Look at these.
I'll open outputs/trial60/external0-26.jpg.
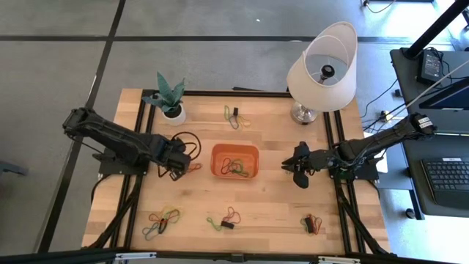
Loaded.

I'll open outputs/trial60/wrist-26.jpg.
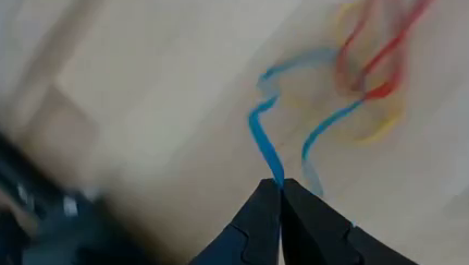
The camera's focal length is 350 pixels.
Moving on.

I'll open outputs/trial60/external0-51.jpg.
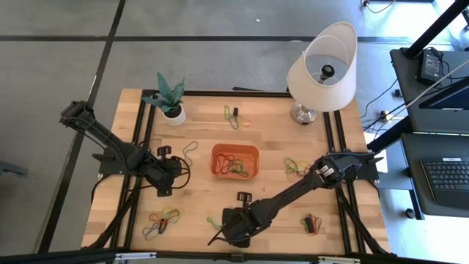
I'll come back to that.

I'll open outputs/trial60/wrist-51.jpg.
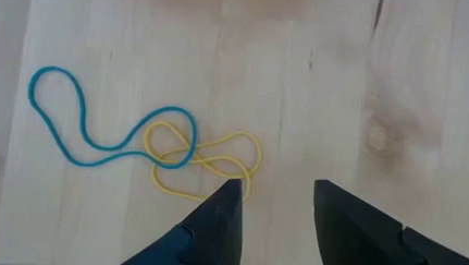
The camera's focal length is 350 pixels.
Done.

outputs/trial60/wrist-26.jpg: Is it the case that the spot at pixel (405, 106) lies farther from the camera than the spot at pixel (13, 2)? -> no
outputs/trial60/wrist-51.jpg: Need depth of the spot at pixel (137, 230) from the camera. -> 22.6 centimetres
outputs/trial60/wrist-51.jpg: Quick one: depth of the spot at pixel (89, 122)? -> 23.6 centimetres
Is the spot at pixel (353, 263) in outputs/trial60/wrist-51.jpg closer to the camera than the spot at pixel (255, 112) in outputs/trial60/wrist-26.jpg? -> yes
